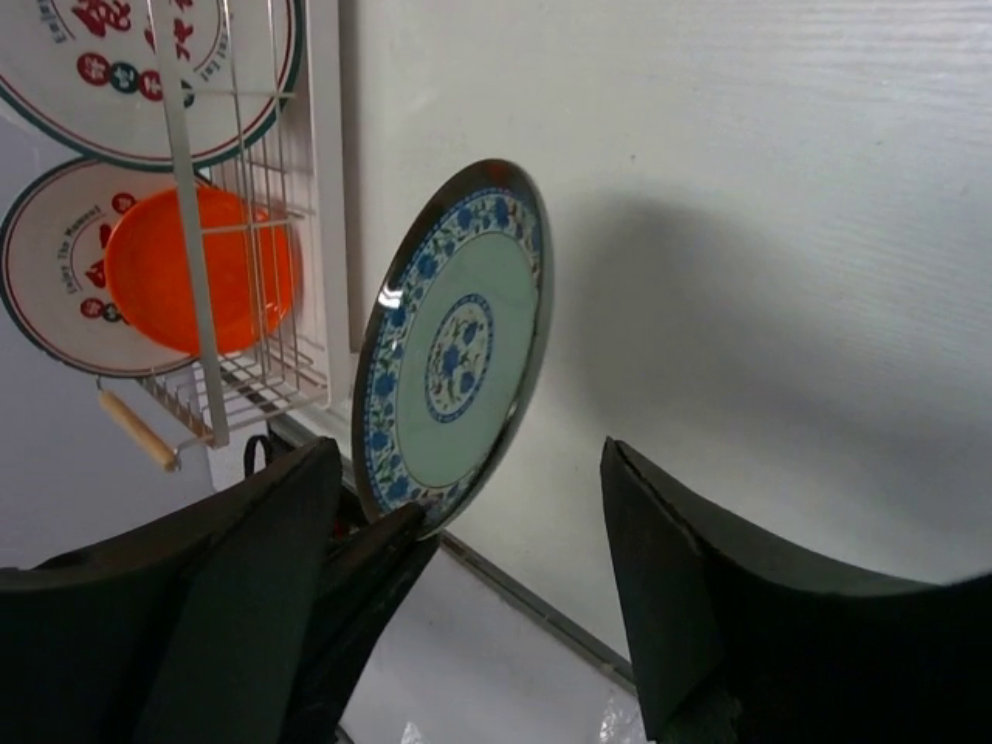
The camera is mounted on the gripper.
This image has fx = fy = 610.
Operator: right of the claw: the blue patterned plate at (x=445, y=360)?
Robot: no
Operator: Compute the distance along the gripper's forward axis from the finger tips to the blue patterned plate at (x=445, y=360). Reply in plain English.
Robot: The forward offset of the blue patterned plate at (x=445, y=360) from the gripper's fingertips along the approach axis is 7.9cm.
